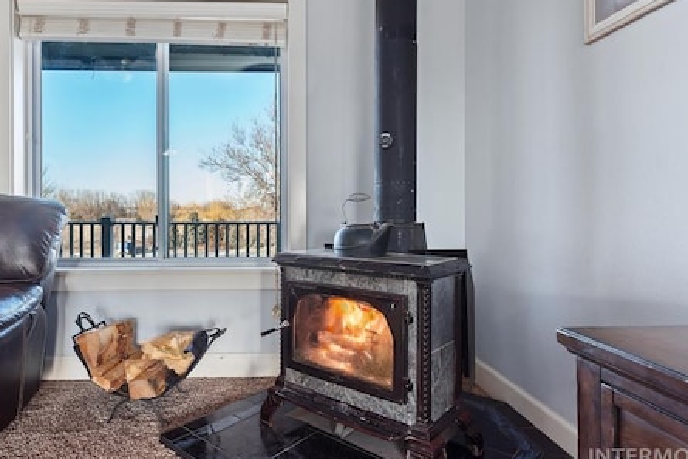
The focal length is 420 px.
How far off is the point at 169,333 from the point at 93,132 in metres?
1.29

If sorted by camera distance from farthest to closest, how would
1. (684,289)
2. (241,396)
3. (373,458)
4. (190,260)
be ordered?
1. (190,260)
2. (241,396)
3. (373,458)
4. (684,289)

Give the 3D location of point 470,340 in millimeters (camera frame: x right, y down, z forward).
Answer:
(624, 564, 2269)

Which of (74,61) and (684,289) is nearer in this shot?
(684,289)

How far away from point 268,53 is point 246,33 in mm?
206

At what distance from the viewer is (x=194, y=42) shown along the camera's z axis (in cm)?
228

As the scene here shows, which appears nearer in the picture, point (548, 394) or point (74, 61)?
point (548, 394)

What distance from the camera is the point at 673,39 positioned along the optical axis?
1.32 meters

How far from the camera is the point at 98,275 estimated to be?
83.0 inches

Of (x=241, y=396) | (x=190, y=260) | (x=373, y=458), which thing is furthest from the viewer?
(x=190, y=260)

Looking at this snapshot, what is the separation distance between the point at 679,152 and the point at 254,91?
1.97 meters

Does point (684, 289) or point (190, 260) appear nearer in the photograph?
point (684, 289)

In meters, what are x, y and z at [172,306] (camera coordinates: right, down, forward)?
(-0.97, 0.43, 2.23)

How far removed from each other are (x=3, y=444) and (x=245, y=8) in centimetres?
238

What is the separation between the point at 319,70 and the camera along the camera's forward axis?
7.63 feet

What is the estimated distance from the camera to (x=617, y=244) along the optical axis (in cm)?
154

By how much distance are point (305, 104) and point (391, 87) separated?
61cm

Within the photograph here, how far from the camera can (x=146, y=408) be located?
187 centimetres

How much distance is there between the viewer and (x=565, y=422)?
1.77m

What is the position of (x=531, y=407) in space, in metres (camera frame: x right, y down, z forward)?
(0.78, 0.76, 1.95)

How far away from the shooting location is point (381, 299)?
4.79 feet

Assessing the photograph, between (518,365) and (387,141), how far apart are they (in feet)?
3.88

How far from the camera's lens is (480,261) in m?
2.33
